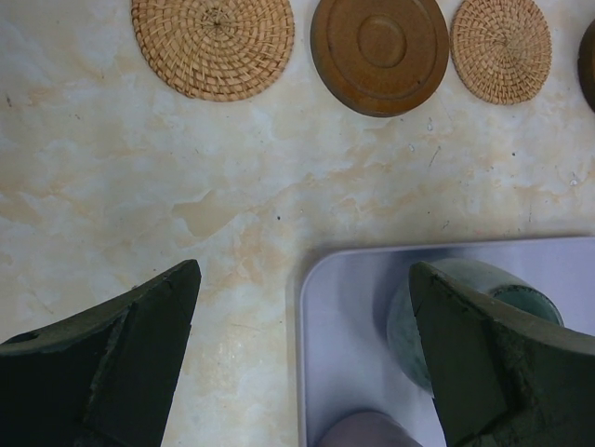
Prompt: From where this photo was taken, how far away is the surface at <565, 250> in inches?
Response: 12.7

Prompt: From where this photo was taken, how far away is the surface at <464, 70> in inches?
Response: 11.4

Prompt: From where this photo was taken, how far away is the surface at <297, 340> in inches?
Response: 10.4

Prompt: From where this photo was taken, how far away is the surface at <323, 128> in inches?
Response: 10.5

Prompt: From where this photo was taken, how far away is the surface at <199, 331> in inches?
Response: 9.8

Prompt: From where this photo was taken, how far away is the surface at <63, 57> in inches?
Response: 8.8

Prompt: Checking: how far is the surface at <129, 326> from my camera right now in inches?
Response: 3.6

